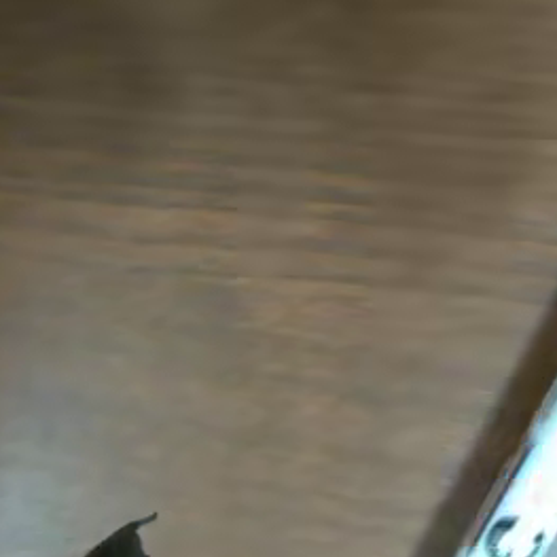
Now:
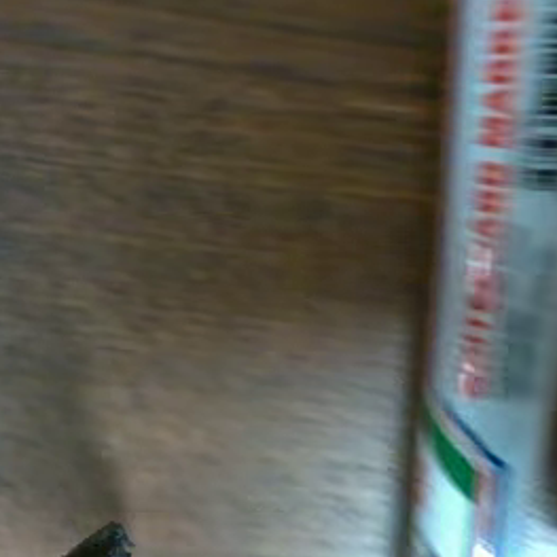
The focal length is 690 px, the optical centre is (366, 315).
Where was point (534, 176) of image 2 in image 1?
out of view
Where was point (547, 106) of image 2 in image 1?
out of view
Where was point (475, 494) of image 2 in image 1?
out of view
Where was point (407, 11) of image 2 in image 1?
out of view
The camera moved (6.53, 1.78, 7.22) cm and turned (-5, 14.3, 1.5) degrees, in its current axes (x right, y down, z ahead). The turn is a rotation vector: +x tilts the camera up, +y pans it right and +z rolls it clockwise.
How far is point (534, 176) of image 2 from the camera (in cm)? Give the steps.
Match in image 1: out of view, so can't triangulate
Depth ~ 7.0 cm
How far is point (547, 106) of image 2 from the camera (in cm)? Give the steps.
Match in image 1: out of view, so can't triangulate
Depth ~ 6.8 cm
